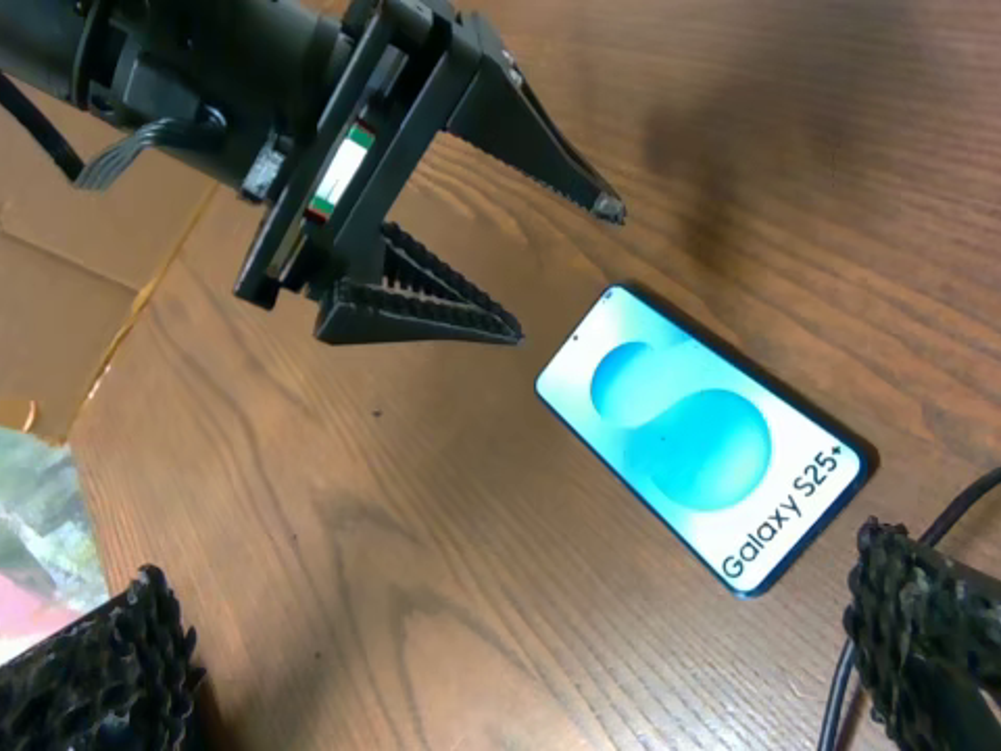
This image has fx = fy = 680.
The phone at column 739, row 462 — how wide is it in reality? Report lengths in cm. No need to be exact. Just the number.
8
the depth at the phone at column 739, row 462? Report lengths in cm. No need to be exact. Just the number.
28
